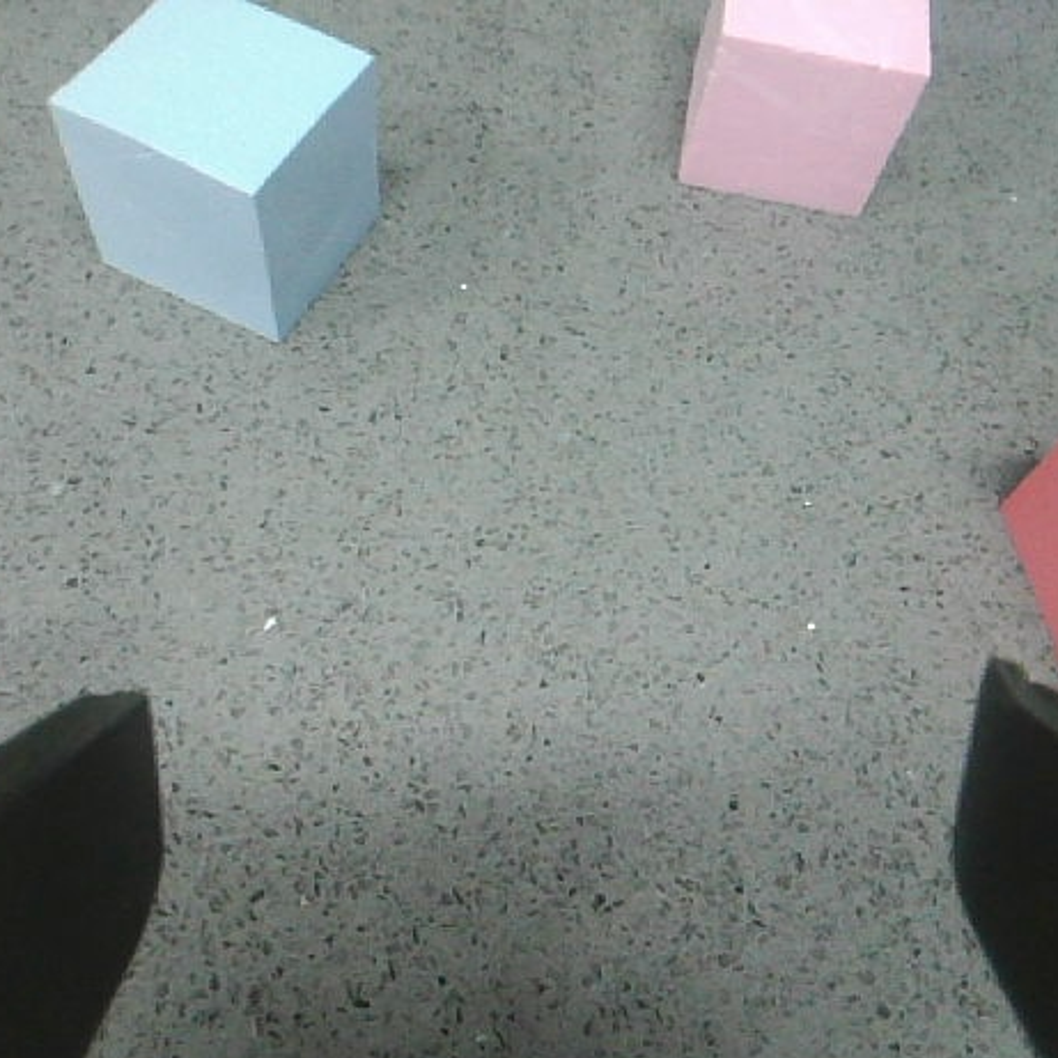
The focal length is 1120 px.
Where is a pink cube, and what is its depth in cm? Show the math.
Pixel: (804, 86)
Endpoints: (695, 79), (913, 111)
Apparent size = √((913 - 695)² + (111 - 79)²) = 220 px
True size ≈ 6.6 cm
Depth = focal length × true size / apparent size = 1120 × 6.6 / 220 = 33.6 cm
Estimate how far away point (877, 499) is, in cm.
32.5
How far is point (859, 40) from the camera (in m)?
0.331
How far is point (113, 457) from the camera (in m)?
0.304
